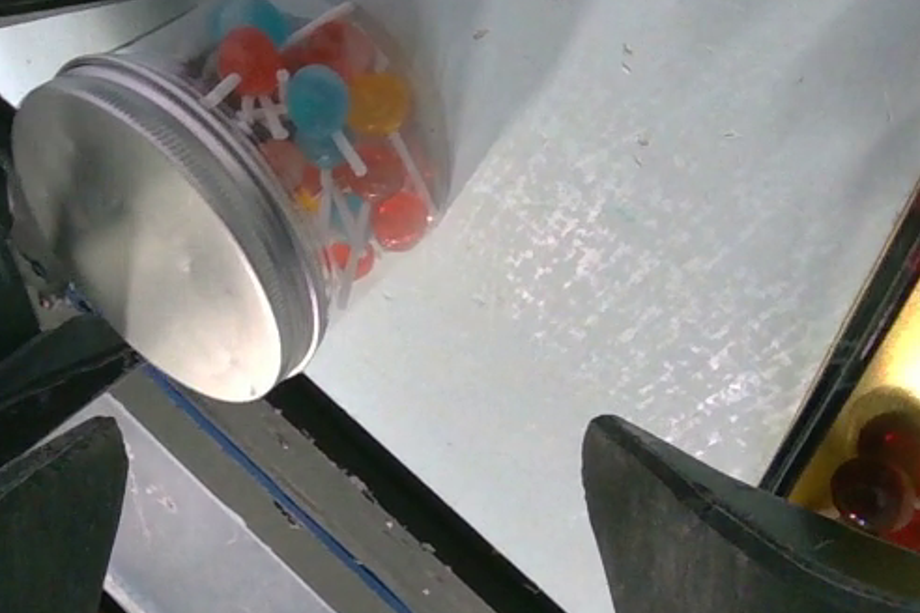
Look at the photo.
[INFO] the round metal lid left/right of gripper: left
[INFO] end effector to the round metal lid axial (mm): 39
